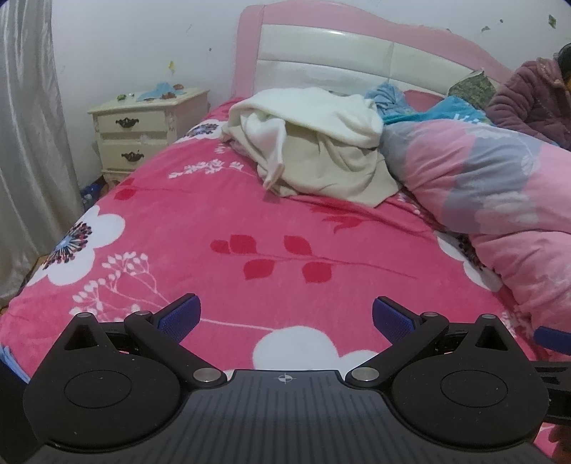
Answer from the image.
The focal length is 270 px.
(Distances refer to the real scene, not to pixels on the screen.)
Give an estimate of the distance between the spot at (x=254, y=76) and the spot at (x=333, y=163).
90.7 cm
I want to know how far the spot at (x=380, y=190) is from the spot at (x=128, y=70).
147.0 cm
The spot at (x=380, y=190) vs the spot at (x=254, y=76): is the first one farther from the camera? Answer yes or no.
No
